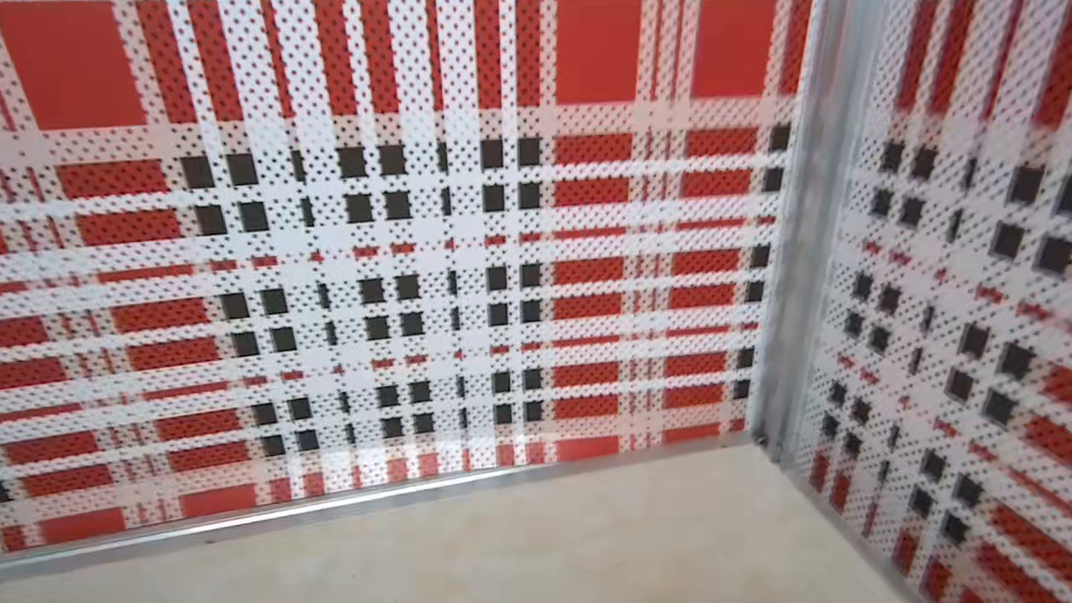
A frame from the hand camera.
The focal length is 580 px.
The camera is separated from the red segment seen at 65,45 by 373mm.
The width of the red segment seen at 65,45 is 69mm.
